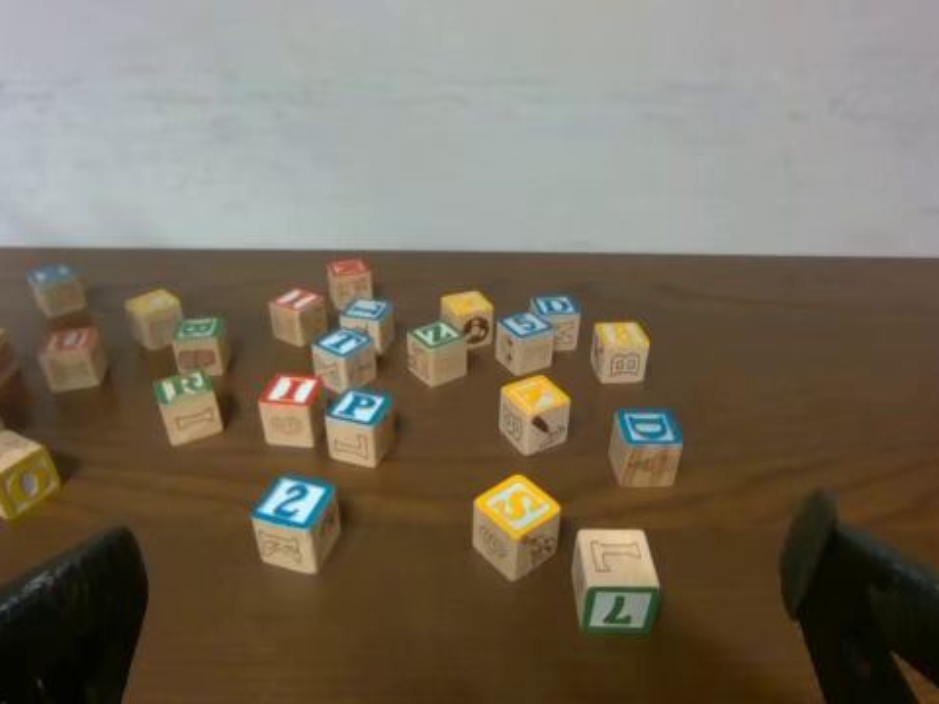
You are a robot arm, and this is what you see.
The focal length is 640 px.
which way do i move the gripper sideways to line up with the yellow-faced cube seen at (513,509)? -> right
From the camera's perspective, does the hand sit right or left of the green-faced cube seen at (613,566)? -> left
